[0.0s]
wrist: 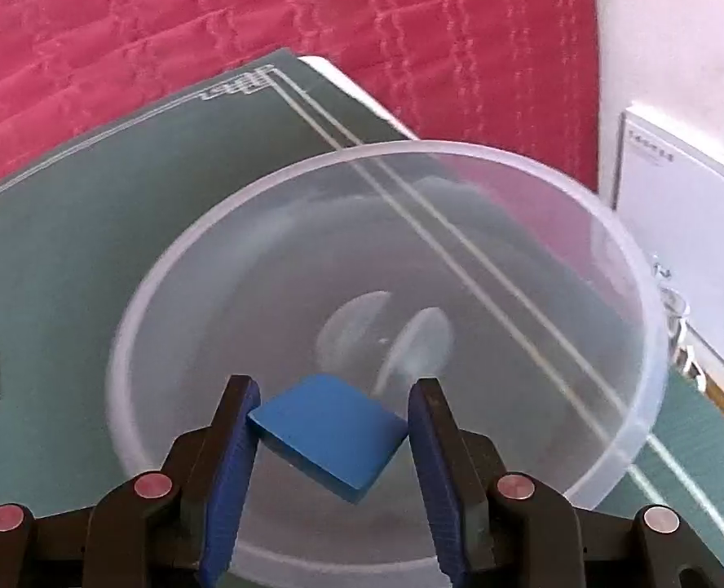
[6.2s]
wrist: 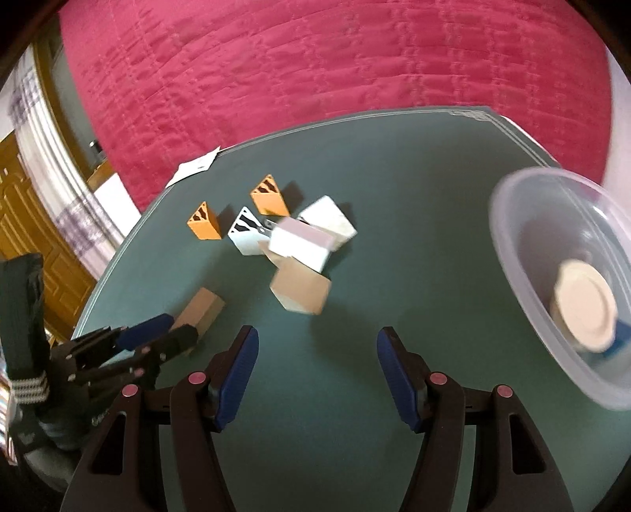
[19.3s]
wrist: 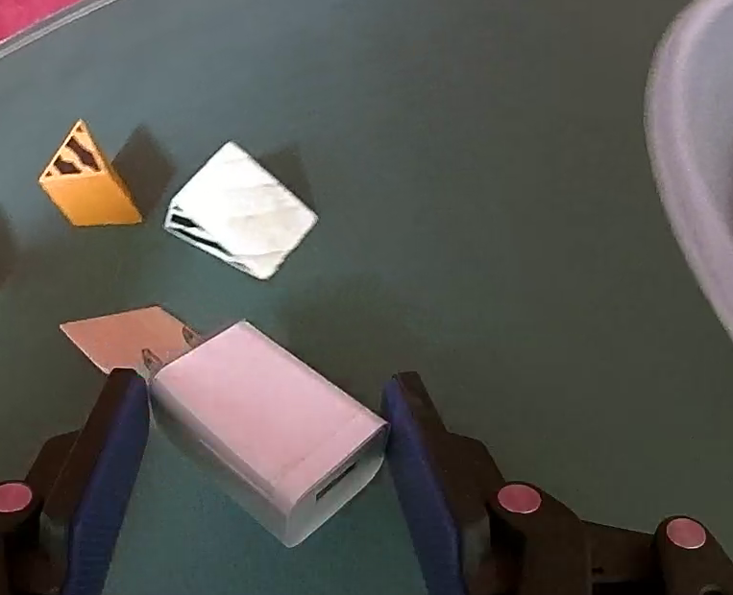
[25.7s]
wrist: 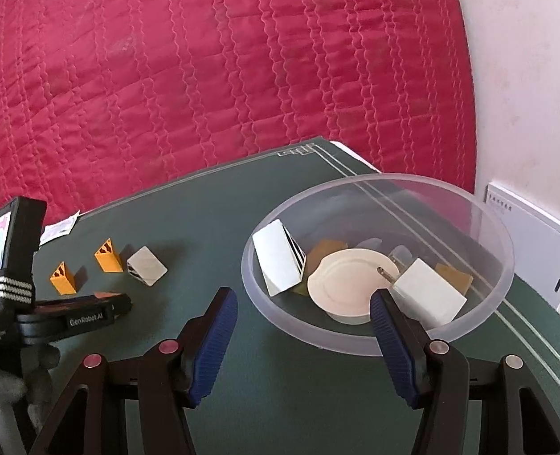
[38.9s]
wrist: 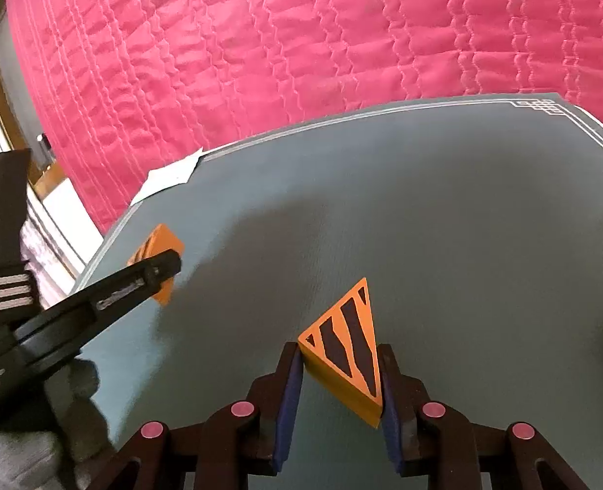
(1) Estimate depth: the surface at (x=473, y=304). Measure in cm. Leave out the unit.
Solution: 15.0
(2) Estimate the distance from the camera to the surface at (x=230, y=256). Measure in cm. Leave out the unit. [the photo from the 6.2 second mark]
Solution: 23.8
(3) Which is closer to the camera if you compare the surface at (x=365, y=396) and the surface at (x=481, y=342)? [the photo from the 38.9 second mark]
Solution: surface at (x=365, y=396)
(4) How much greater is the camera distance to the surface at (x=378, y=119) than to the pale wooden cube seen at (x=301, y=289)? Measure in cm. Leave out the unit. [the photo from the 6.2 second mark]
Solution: 21.3
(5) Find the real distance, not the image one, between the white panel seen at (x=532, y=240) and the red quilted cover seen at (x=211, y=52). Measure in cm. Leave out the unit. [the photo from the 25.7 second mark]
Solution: 97.3
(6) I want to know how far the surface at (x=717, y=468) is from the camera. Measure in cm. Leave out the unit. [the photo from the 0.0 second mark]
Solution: 14.7
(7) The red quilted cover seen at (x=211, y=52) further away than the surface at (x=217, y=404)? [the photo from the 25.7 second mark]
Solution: Yes
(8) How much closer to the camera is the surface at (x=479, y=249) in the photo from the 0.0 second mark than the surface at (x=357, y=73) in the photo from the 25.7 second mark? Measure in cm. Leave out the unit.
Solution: 31.3
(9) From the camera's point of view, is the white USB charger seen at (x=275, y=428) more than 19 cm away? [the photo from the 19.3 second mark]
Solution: No
